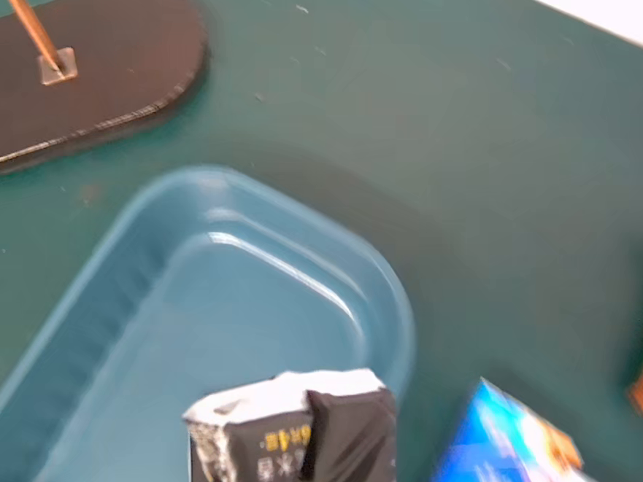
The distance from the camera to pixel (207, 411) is 8.8 cm.
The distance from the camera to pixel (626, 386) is 32.0 cm.
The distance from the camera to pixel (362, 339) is 31.2 cm.
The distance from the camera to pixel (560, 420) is 30.9 cm.
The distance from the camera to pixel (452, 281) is 33.4 cm.
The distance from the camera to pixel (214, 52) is 38.3 cm.
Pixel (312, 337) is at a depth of 31.0 cm.
